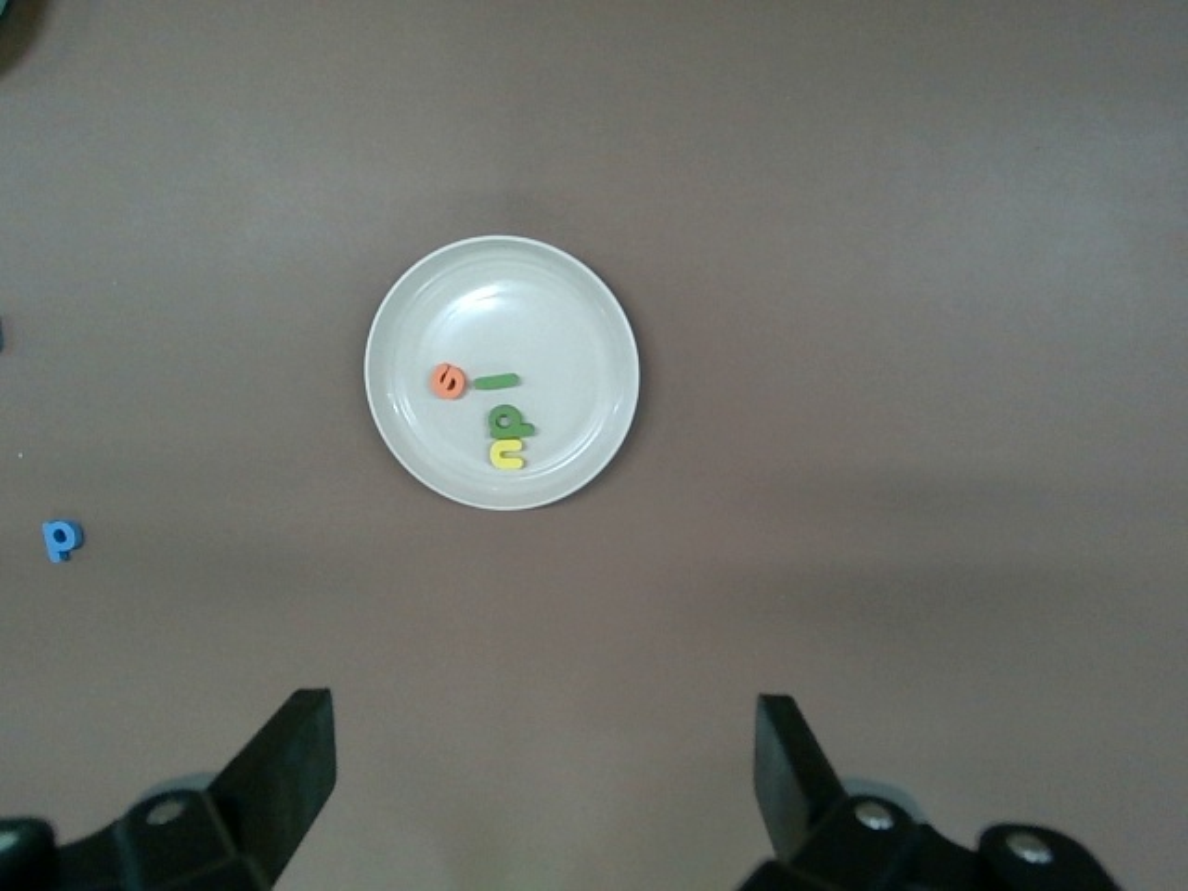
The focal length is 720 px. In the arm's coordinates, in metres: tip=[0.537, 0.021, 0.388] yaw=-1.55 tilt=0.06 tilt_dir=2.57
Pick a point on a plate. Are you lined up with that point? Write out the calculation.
Plate: at (496, 305)
Spot straight below the gripper: (596, 445)
Offset right in the picture ≈ -0.072 m
Offset up in the picture ≈ 0.105 m
Picture right, in the arm's axes = (cos(yaw), sin(yaw)) = (cos(-1.55), sin(-1.55)) = (0.021, -1.000)
Picture up, in the arm's axes = (-sin(yaw), cos(yaw)) = (1.000, 0.021)
Move = offset right × picture right + offset up × picture up = -0.072 × (0.021, -1.000) + 0.105 × (1.000, 0.021) = (0.103, 0.074) m
Target = tip + move = (0.537, 0.021) + (0.103, 0.074) = (0.640, 0.095) m
Length of the move = √(0.103² + 0.074²) = 0.127 m
Lined up (within 0.02 m)? 0.127 ≥ 0.02, so no
